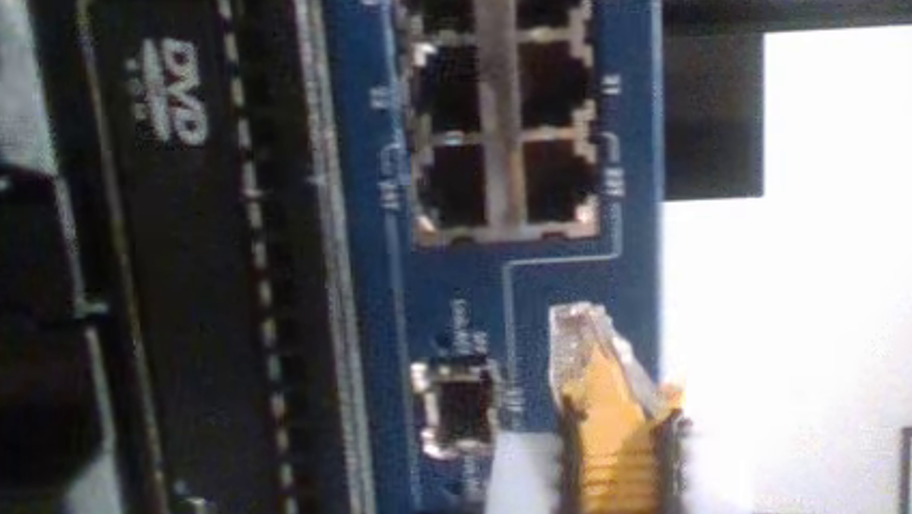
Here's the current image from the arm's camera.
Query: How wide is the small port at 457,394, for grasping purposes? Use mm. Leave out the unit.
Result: 11
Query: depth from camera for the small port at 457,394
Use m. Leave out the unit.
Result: 0.192
